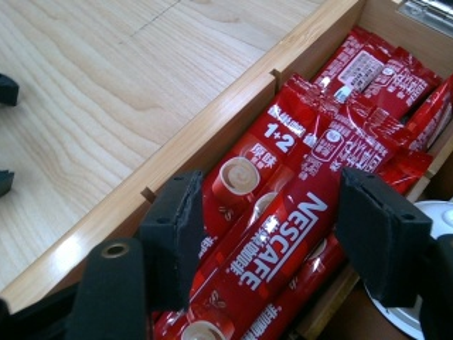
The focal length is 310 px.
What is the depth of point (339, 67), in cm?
15.1
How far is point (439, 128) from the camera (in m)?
0.140
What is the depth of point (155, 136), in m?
0.202
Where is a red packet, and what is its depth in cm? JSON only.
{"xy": [356, 64], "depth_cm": 15.2}
